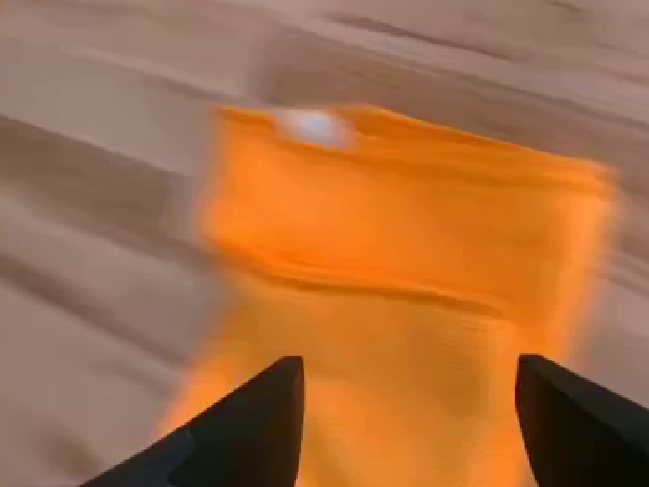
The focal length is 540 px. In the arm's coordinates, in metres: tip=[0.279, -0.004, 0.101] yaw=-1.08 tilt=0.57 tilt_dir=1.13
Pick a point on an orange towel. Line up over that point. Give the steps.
Orange towel: at (405, 236)
Spot straight below the gripper: (493, 357)
Offset right in the image ≈ -0.035 m
Offset up in the image ≈ 0.049 m
Image right, in the arm's axes = (cos(yaw), sin(yaw)) = (cos(-1.08), sin(-1.08)) = (0.471, -0.882)
Image up, in the arm's axes = (-sin(yaw), cos(yaw)) = (0.882, 0.471)
Move = offset right * image right + offset up * image up = -0.035 * (0.471, -0.882) + 0.049 * (0.882, 0.471) = (0.027, 0.054) m
New position = tip + move = (0.279, -0.004) + (0.027, 0.054) = (0.306, 0.050) m
Distance to move = sqrt(0.027^2 + 0.054^2) = 0.060 m
Already lined up (within 0.02 m)? 0.060 >= 0.02, so no
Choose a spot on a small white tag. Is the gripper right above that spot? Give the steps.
Small white tag: at (315, 126)
Spot straight below the gripper: (493, 357)
Offset right in the image ≈ -0.076 m
Offset up in the image ≈ 0.103 m
Image right, in the arm's axes = (cos(yaw), sin(yaw)) = (cos(-1.08), sin(-1.08)) = (0.471, -0.882)
Image up, in the arm's axes = (-sin(yaw), cos(yaw)) = (0.882, 0.471)
Move = offset right * image right + offset up * image up = -0.076 * (0.471, -0.882) + 0.103 * (0.882, 0.471) = (0.055, 0.116) m
New position = tip + move = (0.279, -0.004) + (0.055, 0.116) = (0.334, 0.112) m
Distance to move = sqrt(0.055^2 + 0.116^2) = 0.128 m
Lined up (within 0.02 m)? 0.128 >= 0.02, so no
